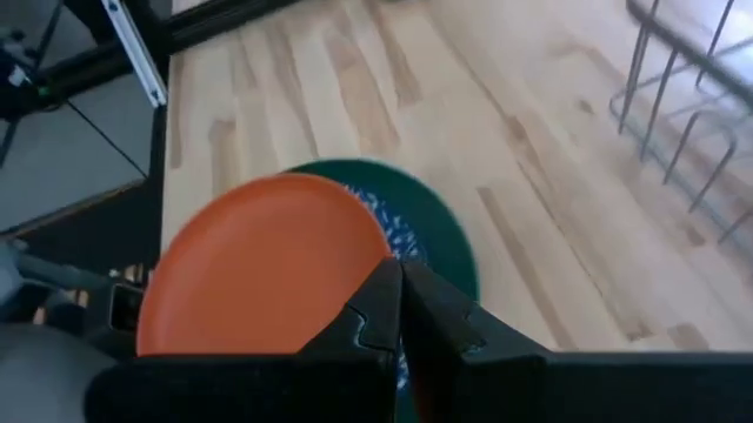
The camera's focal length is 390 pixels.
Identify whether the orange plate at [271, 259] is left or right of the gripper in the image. left
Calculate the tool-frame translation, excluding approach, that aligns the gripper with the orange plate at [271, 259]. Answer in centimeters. left: 9.3 centimeters and down: 8.7 centimeters
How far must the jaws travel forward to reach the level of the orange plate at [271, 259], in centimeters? about 17.2 centimeters
